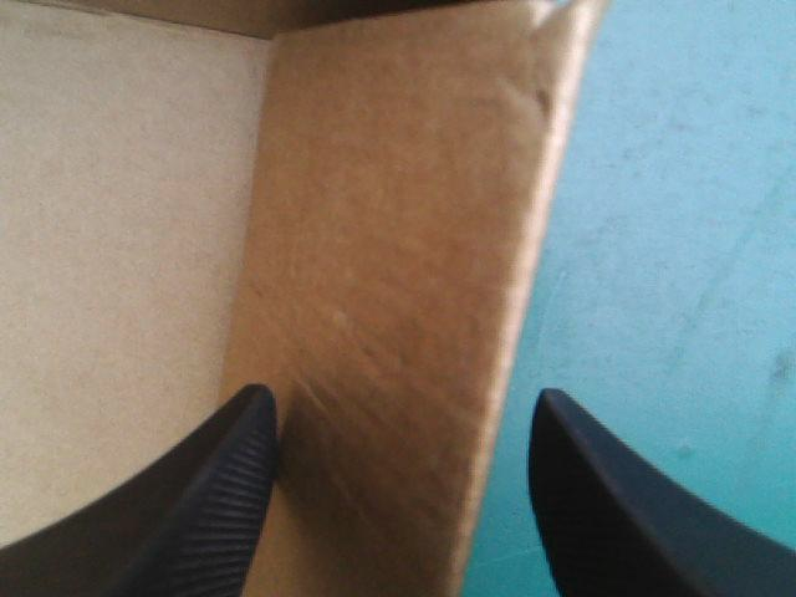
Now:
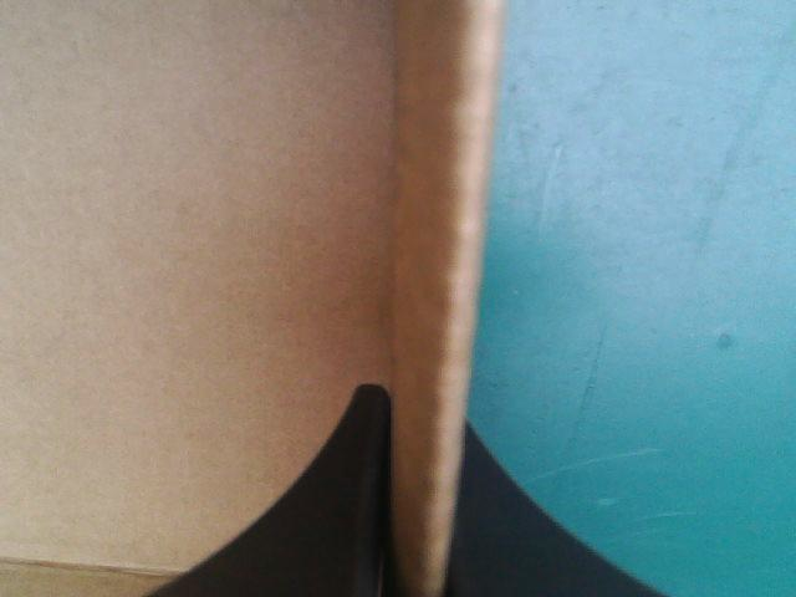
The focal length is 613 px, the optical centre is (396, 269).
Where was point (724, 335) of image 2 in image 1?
[685, 446]
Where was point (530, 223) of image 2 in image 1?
[532, 331]
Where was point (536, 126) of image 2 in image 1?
[547, 252]
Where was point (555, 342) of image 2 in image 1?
hidden
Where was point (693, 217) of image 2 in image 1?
[669, 344]
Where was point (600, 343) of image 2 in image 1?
hidden
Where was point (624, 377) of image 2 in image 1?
hidden
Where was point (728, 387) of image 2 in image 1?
hidden
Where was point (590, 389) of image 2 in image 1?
hidden
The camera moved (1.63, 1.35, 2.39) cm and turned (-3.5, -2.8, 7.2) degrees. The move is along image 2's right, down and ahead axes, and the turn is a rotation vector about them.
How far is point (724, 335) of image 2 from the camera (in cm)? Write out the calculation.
Match in image 1: (685, 446)
Lens distortion: small
Without the rotation = (685, 446) rotated by (3.5, 2.8, -7.2) degrees = (736, 370)
Parallax in y = 370 - 335 = 35 px
Pixels from centre = 370 - 269 = 101 px
Depth = (focal length * move down - pixels from centre * move ahead) / parallax = (613 * 1.35 - 101 * 2.39) / 35 = (827.55 - 241.39) / 35 = 586.16 / 35 = 16.7 cm
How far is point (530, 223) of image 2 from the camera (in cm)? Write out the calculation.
Match in image 1: (532, 331)
Lens distortion: small
Without the rotation = (532, 331) rotated by (3.5, 2.8, -7.2) degrees = (568, 274)
Parallax in y = 274 - 223 = 51 px
Pixels from centre = 274 - 269 = 5 px
Depth = (focal length * move down - pixels from centre * move ahead) / parallax = (613 * 1.35 - 5 * 2.39) / 51 = (827.55 - 11.95) / 51 = 815.6 / 51 = 16.0 cm
